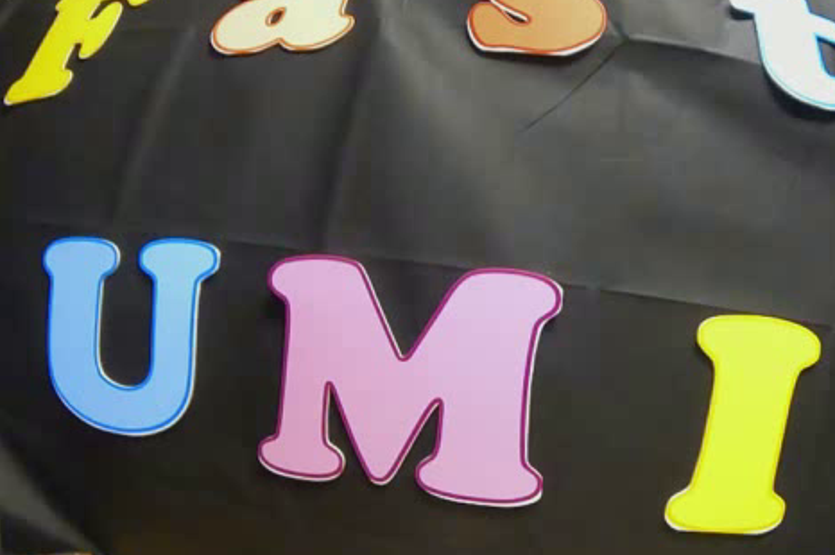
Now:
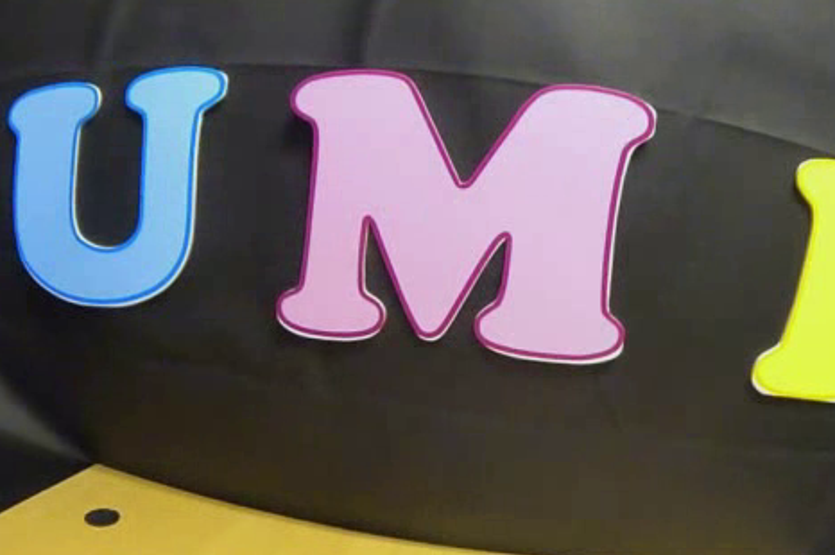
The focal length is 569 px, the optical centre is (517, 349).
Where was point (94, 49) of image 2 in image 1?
[113, 208]
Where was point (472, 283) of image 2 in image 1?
[412, 439]
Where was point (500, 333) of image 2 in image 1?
[437, 481]
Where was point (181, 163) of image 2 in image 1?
[184, 323]
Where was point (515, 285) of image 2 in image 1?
[447, 441]
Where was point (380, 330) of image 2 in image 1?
[340, 474]
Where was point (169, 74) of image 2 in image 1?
[174, 243]
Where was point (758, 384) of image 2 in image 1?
[672, 521]
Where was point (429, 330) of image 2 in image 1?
[378, 476]
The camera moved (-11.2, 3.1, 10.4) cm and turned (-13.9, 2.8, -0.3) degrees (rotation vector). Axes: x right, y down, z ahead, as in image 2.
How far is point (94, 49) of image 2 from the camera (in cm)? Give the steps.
Match in image 1: (113, 208)
Lens distortion: too large to triangulate
Estimated depth ~ 44.6 cm
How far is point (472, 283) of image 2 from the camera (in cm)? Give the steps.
Match in image 1: (412, 439)
Lens distortion: too large to triangulate
Estimated depth ~ 54.9 cm
